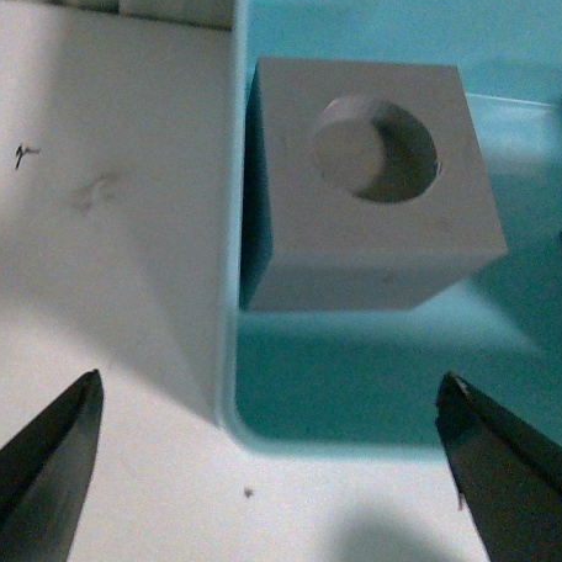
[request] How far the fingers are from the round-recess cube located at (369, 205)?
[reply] About 111 mm from the round-recess cube located at (369, 205).
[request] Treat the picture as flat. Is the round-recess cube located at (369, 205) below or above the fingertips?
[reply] The round-recess cube located at (369, 205) appears above the fingertips in the picture.
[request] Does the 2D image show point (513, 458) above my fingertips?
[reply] No.
